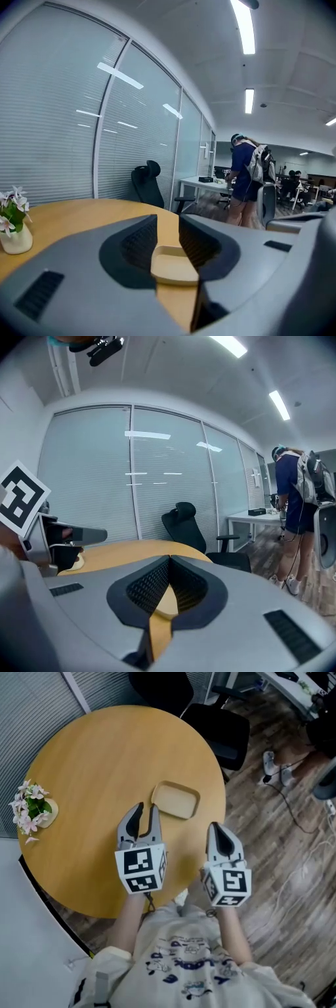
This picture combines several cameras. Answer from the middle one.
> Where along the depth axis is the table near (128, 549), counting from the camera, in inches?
It's about 26.7 in away.
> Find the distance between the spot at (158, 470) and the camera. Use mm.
It's roughly 1067 mm from the lens.
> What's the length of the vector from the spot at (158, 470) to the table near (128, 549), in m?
Roughly 0.828 m in a straight line.
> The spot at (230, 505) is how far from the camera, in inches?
Depth: 58.0 in.
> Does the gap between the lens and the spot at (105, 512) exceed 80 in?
Nope.
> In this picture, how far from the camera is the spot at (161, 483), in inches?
About 42.3 in.
